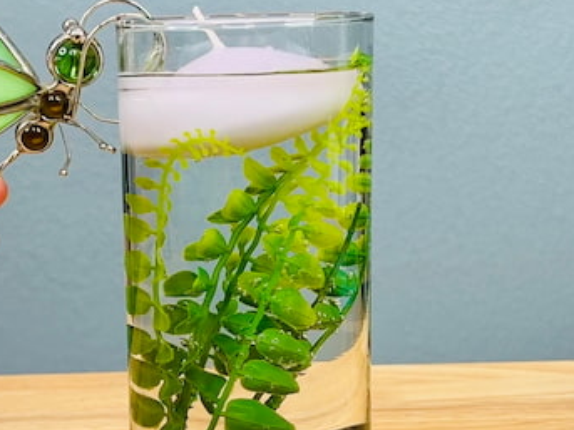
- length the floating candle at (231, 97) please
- 81 mm.
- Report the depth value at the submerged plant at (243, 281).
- 637 mm.
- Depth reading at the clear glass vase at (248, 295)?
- 639 mm.
